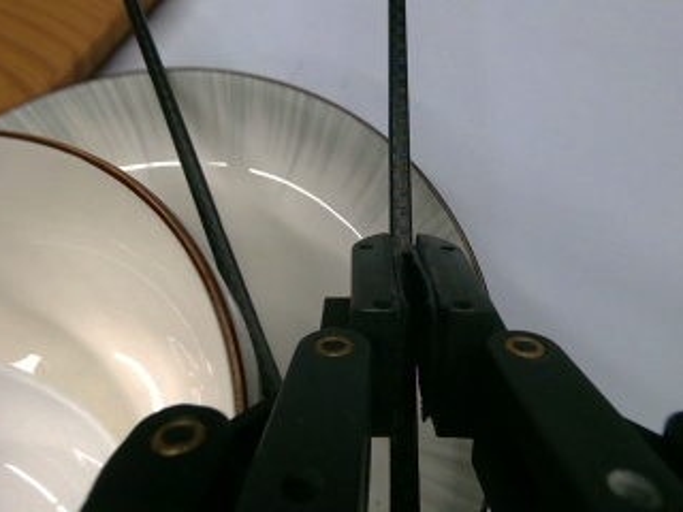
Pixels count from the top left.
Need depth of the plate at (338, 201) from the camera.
5.8 in
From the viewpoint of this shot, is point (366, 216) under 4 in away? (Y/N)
N
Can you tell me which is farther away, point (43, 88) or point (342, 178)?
Point (43, 88)
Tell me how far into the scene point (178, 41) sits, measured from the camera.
7.3 in
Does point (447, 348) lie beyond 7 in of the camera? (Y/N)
N
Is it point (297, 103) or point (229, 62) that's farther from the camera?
Point (229, 62)
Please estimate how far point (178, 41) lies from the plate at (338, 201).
3.9 in
